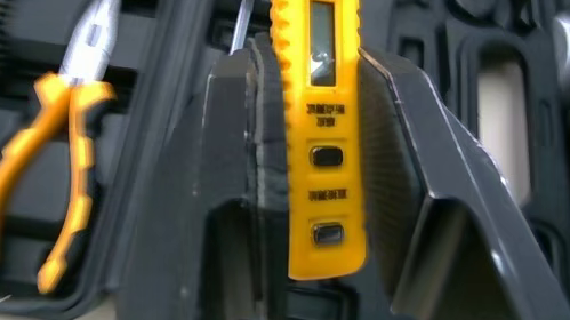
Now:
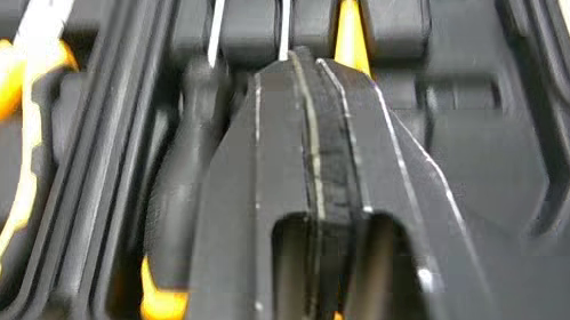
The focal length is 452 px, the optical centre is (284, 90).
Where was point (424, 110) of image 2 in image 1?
hidden
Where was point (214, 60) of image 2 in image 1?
hidden
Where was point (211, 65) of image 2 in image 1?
hidden
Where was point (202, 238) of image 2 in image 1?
on the gripper
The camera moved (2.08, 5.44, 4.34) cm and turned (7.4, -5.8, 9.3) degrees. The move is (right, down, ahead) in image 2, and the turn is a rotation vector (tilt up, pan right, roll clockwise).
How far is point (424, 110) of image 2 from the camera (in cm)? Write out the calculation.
In image 1: hidden, so can't triangulate
Estimated depth ~ 15.5 cm
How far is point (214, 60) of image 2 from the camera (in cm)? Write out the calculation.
In image 1: hidden, so can't triangulate
Estimated depth ~ 16.4 cm
